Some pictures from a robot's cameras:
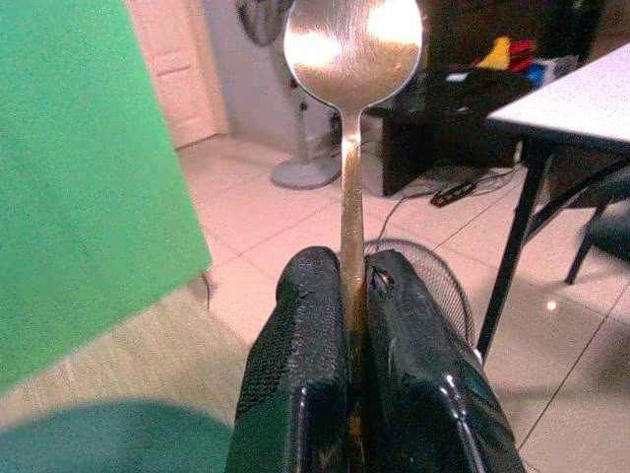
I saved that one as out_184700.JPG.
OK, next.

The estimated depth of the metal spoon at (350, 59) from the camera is 123 mm.
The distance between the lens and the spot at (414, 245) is 658 mm.
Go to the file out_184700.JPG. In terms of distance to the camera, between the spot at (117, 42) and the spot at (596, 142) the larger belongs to the spot at (596, 142).
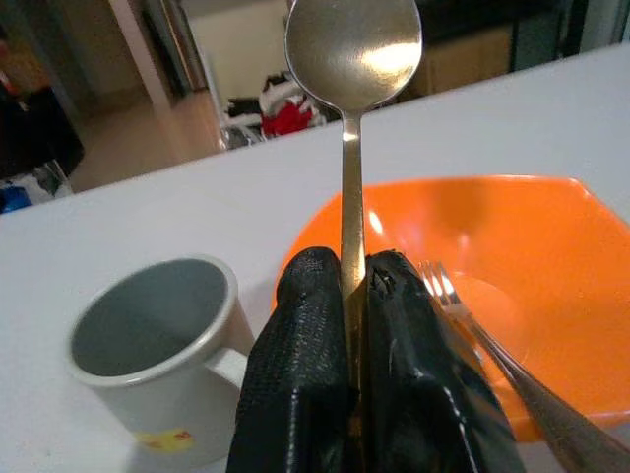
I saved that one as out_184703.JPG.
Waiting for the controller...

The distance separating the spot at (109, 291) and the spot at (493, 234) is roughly 236 mm.
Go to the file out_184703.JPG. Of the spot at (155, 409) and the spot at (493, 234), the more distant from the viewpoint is the spot at (493, 234).
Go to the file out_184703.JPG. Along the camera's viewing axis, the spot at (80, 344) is 191 mm out.
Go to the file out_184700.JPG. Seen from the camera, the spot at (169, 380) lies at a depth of 251 mm.
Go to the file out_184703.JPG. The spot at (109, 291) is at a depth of 216 mm.
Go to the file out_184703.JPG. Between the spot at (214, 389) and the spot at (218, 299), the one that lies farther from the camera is the spot at (218, 299).
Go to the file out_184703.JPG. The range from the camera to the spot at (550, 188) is 252 mm.
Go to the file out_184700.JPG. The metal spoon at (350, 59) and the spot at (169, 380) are 219 mm apart.
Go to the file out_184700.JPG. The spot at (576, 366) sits 956 mm from the camera.
